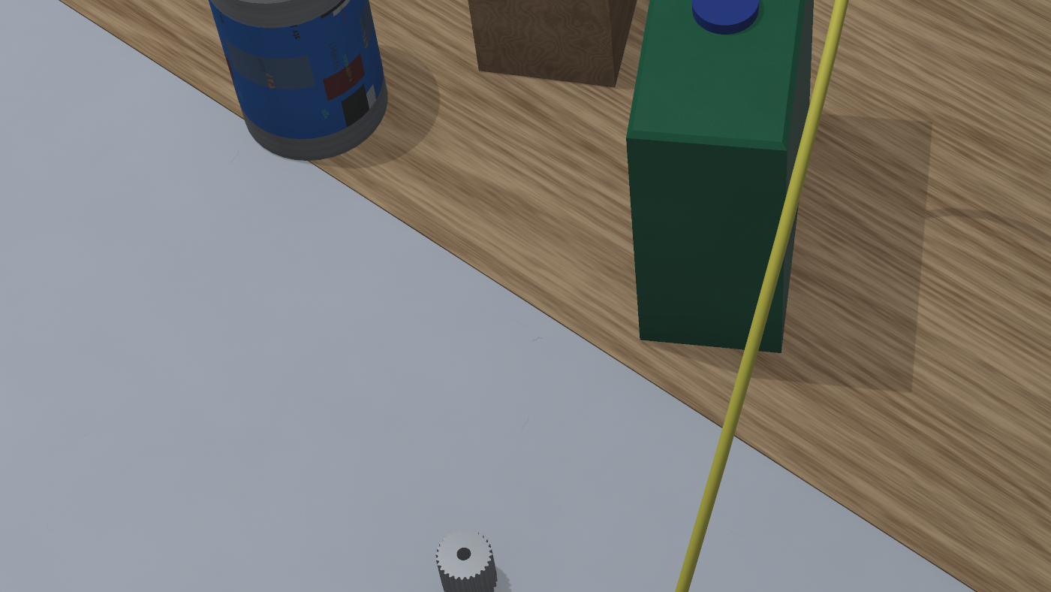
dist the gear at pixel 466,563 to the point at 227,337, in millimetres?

From the gear at pixel 466,563 to the point at 227,337 it is 154 mm.

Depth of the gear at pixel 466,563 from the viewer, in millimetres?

Seen from the camera, the gear at pixel 466,563 lies at a depth of 799 mm.

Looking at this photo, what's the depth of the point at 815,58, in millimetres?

The image puts the point at 815,58 at a depth of 941 mm.

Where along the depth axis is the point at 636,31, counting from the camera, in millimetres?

The distance between the lens and the point at 636,31 is 957 mm.

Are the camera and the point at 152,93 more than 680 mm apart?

yes

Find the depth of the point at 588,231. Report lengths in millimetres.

Looking through the camera, the point at 588,231 is about 901 mm away.

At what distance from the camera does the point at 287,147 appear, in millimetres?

In camera coordinates, the point at 287,147 has a depth of 927 mm.

